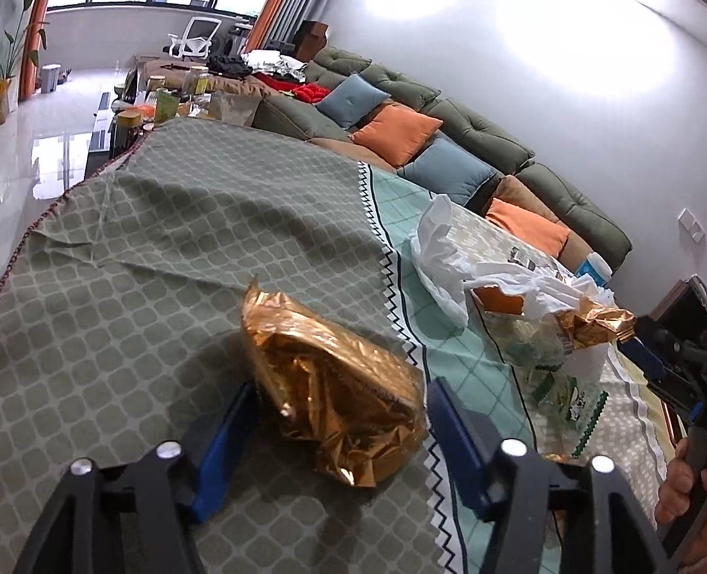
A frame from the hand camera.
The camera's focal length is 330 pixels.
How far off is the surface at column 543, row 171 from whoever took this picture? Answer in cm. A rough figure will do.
140 cm
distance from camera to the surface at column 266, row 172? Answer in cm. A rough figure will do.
25 cm
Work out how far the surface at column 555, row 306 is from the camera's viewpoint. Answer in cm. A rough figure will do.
21 cm
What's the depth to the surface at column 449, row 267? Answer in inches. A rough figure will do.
9 in
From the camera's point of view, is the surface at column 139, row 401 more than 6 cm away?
Yes
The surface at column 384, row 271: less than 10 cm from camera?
No
